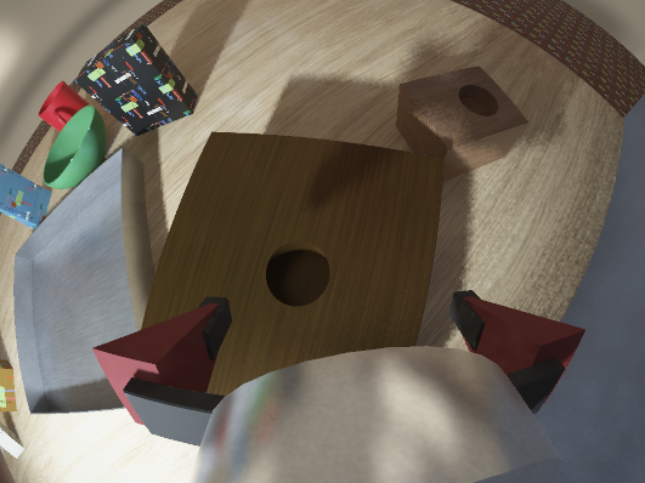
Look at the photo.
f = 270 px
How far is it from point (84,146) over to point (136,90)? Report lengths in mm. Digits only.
117
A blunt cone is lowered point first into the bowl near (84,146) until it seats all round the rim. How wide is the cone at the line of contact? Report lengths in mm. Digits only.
138
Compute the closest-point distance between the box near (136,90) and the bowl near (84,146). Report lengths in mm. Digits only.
41
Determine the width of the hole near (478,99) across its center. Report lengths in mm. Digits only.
37
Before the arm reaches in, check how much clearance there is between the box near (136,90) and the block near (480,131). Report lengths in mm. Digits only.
254
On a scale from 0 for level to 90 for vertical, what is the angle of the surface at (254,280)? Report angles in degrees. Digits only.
0
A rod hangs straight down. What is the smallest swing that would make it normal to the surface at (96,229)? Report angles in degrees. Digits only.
0
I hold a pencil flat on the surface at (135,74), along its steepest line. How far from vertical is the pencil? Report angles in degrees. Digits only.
0
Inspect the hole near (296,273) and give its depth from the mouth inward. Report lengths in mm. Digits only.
23
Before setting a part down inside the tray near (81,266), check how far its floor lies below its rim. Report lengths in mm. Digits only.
41
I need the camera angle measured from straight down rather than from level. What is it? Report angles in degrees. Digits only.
18
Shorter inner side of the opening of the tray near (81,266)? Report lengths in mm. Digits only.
283
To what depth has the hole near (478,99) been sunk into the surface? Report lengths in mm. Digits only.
17
